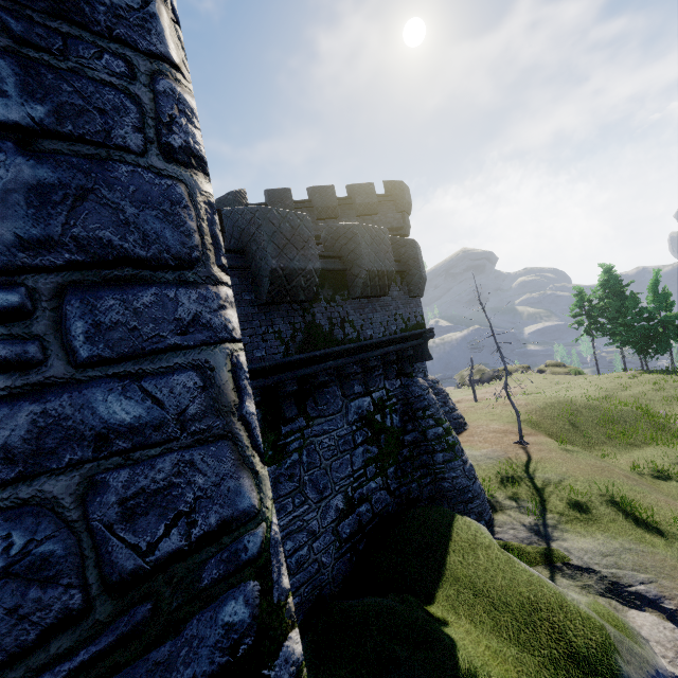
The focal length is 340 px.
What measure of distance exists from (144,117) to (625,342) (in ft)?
160

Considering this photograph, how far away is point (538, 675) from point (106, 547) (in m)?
8.00

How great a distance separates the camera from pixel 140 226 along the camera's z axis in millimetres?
1306

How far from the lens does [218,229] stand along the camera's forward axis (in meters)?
1.60

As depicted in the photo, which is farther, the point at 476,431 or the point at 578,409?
the point at 578,409

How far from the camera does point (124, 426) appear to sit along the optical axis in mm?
1177

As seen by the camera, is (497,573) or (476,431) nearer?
(497,573)

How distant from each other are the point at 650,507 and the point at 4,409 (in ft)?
50.4

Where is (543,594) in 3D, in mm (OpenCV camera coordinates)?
(4157, 5188, 6875)

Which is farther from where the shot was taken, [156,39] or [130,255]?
[156,39]

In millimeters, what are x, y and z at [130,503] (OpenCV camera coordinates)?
(-711, 563, 1158)

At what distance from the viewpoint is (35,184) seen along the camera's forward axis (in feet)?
3.60

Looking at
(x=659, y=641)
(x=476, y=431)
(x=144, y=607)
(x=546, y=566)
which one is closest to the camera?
(x=144, y=607)

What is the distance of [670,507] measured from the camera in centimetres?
1062

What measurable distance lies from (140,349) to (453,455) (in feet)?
37.1

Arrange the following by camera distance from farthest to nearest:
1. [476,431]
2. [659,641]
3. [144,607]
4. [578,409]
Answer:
[578,409]
[476,431]
[659,641]
[144,607]

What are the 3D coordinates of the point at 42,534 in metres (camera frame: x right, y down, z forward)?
(-0.87, 0.57, 1.00)

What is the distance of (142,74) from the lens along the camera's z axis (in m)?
1.39

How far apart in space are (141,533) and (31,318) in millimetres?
790

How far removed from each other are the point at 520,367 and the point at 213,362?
65.0 m

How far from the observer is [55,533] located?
1016 millimetres

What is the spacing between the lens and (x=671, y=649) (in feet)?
22.4

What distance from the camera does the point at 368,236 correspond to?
29.6 ft
